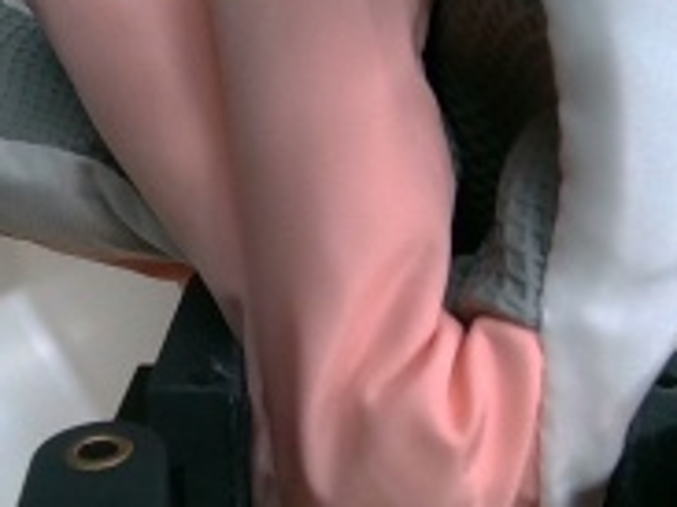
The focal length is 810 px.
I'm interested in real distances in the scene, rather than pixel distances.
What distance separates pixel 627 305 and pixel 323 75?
0.033 m

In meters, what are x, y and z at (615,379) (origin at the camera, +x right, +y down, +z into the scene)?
(0.025, 0.011, 0.072)

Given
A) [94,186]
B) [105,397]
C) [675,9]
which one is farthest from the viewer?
[105,397]

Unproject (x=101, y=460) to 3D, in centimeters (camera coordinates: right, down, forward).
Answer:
(-2.1, 1.9, 7.1)

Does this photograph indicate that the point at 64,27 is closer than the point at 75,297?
Yes

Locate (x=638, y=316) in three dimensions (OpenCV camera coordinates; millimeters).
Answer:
(26, 6, 71)

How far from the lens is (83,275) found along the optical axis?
0.339 metres

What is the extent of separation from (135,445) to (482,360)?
32mm

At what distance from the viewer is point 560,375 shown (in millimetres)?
72

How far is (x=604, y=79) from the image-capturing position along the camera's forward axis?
0.212ft

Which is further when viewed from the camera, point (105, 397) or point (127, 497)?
point (105, 397)

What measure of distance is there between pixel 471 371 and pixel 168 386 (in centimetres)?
2.8

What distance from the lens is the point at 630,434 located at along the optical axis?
76 mm

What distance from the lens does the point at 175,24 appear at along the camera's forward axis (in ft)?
0.254

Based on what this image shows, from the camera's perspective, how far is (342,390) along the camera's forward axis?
0.233ft

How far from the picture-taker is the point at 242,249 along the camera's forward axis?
3.03 inches

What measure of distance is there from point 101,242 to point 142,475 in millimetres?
34

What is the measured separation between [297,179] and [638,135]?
0.029m

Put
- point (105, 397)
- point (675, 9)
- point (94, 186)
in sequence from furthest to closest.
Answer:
point (105, 397), point (94, 186), point (675, 9)

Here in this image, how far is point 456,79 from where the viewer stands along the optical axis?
0.267ft

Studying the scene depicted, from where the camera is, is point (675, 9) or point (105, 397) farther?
point (105, 397)

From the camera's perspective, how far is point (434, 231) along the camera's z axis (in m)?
0.073
